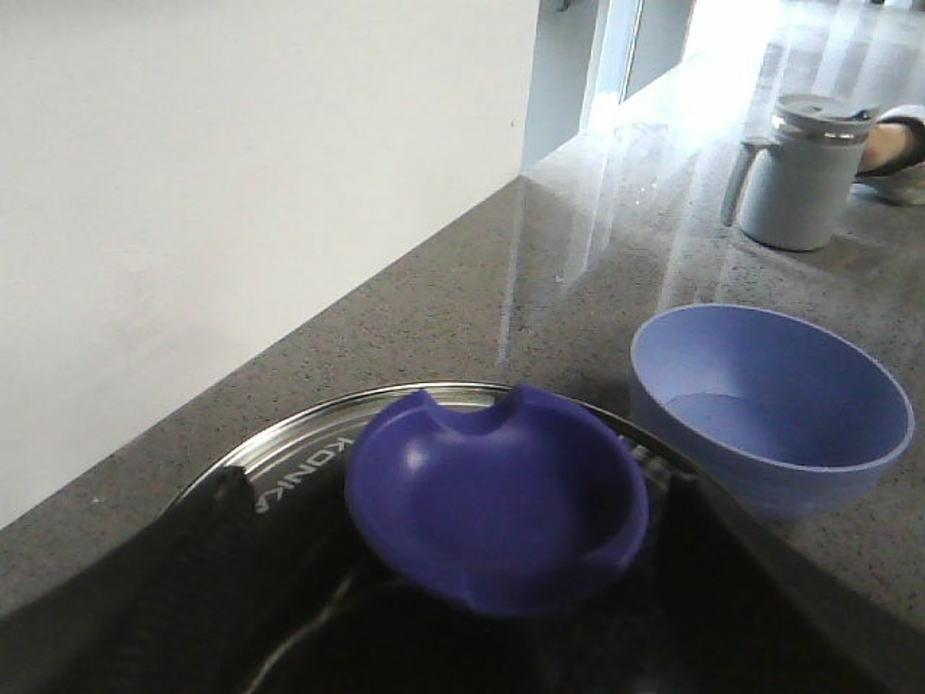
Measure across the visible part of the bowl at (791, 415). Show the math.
True span ≈ 15.9 cm
Edges: (655, 316), (875, 481)
Apparent span = √((875 − 655)² + (481 − 316)²) = 275 px
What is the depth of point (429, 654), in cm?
18.9
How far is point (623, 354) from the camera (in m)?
0.51
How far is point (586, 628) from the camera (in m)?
0.18
